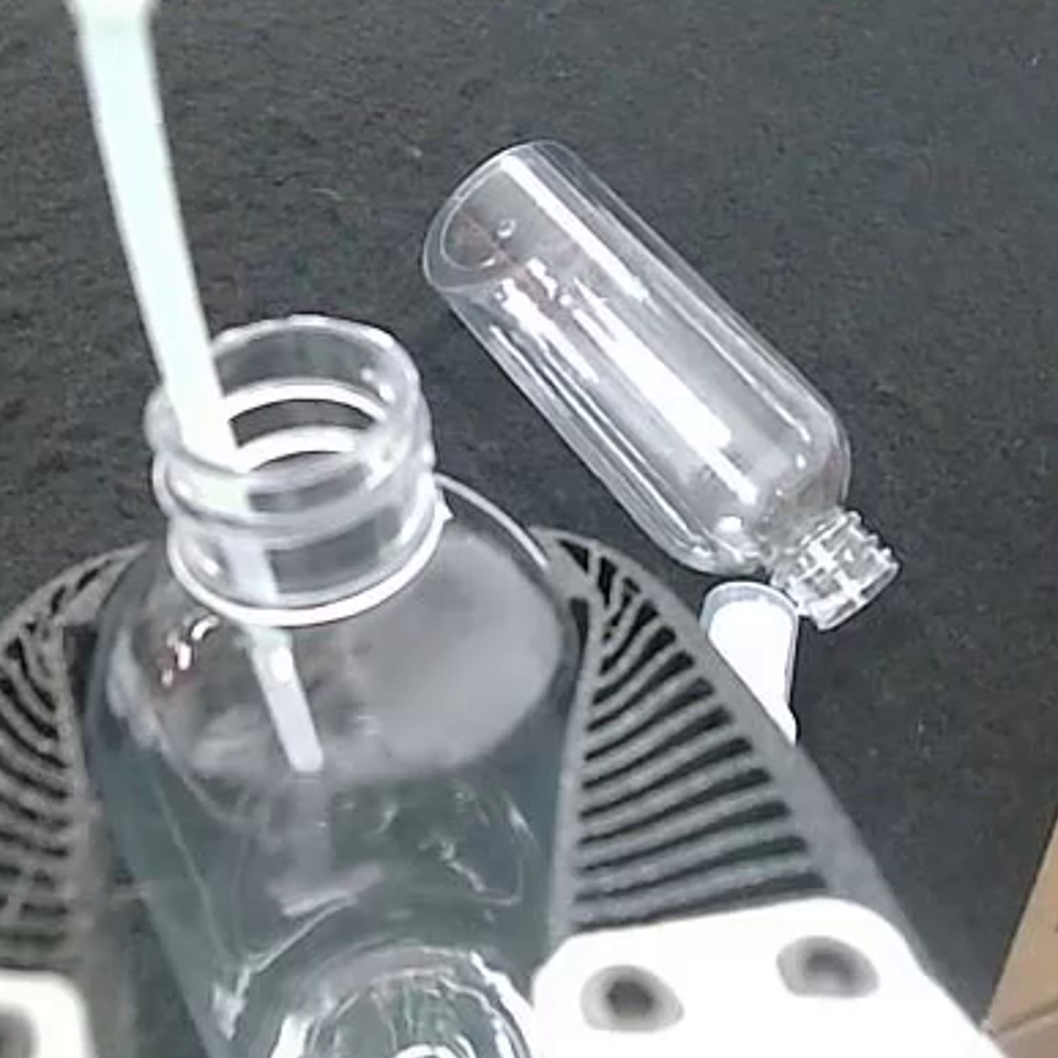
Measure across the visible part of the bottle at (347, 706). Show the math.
True span ≈ 4.1 cm
Edges: (90, 685), (564, 725)
Span in the image = √((564 - 90)² + (725 - 685)²) = 476 px
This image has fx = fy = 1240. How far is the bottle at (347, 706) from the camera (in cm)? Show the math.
Distance from the camera = focal length × true span / span in the image = 1240 × 4.1 / 476 = 10.7 cm
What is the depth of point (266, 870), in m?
0.11
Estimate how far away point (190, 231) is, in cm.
29.1
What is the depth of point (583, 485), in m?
0.26
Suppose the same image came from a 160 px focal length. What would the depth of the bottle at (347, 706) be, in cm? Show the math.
Distance from the camera = focal length × true span / span in the image = 160 × 4.1 / 476 = 1.4 cm
